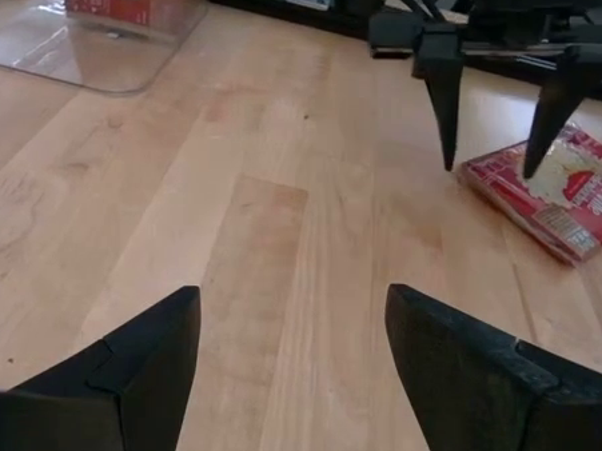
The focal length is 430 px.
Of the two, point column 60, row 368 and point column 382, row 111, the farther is point column 382, row 111.
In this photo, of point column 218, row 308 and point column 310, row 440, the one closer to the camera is point column 310, row 440.
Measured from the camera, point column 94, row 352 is 0.066 m away.
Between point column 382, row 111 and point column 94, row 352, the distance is 0.367 m.
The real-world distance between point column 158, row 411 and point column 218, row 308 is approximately 0.147 m.
